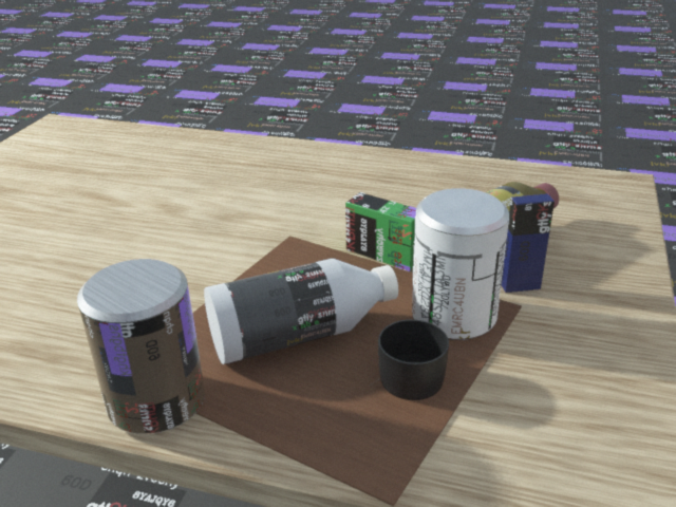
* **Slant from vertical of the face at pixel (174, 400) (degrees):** 0
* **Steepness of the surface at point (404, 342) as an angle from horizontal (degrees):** 87
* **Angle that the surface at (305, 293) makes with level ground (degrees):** 38
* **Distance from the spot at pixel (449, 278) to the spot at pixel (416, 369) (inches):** 3.3
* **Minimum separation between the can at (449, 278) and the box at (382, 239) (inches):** 1.8
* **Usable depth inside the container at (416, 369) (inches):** 1.3
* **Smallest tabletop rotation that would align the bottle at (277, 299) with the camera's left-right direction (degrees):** 22
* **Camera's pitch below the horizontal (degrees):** 32
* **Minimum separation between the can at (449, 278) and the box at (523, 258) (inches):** 1.1
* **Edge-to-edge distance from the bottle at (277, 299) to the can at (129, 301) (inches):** 0.8
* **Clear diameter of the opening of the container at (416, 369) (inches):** 2.0
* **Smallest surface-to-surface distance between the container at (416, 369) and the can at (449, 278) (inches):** 1.1
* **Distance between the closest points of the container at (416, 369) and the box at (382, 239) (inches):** 5.1
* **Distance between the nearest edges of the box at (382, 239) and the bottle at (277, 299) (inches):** 2.3
